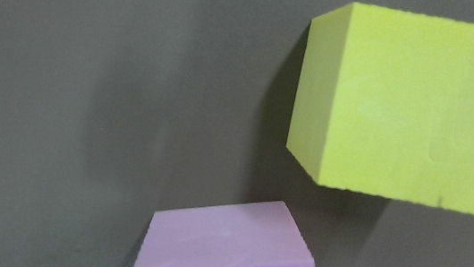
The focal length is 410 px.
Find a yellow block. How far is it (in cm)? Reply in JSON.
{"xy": [389, 117], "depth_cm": 13.5}
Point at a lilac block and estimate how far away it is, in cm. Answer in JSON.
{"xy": [228, 252], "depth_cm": 15.1}
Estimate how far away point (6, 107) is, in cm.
20.1
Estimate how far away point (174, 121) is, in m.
0.20
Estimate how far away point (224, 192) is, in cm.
20.0
